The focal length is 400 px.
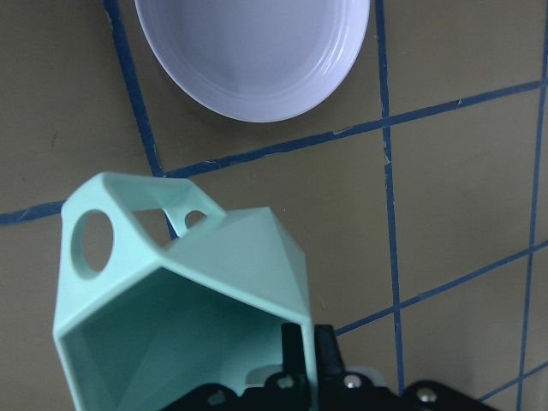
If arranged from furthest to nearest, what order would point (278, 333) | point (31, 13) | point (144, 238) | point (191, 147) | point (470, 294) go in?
point (470, 294) > point (191, 147) > point (31, 13) > point (278, 333) > point (144, 238)

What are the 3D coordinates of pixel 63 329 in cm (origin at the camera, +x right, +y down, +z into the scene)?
(-7.2, 4.1, 13.4)

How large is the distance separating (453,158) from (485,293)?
22.4 centimetres

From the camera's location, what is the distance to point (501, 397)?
670 mm

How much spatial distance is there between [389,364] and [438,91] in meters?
0.36

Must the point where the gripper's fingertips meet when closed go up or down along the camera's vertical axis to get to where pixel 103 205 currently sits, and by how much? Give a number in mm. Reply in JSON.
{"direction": "up", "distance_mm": 58}

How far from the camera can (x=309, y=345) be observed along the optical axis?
0.437 feet

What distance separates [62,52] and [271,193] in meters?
0.21

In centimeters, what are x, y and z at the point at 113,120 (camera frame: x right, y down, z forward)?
(-13.3, -7.1, 32.4)

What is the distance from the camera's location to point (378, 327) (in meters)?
0.51

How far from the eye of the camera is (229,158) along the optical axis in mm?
372

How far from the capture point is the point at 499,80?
0.47 metres

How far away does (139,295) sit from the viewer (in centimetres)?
17.0

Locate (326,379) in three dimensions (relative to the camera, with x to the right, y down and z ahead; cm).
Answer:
(1.5, 5.2, 11.9)

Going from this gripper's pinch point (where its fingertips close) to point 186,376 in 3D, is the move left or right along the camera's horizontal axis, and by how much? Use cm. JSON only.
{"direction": "left", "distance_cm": 5.1}

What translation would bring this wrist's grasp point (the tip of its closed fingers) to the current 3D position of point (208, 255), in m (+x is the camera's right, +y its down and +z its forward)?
(-0.035, -0.041, -0.026)

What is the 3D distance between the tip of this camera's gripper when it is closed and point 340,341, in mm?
355

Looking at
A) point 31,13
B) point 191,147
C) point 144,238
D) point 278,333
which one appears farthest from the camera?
point 191,147

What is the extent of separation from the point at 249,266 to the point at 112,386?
0.07 meters

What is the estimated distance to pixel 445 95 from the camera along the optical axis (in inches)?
17.50

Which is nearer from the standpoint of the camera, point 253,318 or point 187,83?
point 253,318

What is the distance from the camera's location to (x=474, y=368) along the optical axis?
0.61 meters

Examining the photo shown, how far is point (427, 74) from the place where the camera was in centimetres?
42.8

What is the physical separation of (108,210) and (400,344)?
1.599 feet

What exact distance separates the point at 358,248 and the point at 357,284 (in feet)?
0.16

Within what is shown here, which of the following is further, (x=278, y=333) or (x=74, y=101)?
(x=74, y=101)
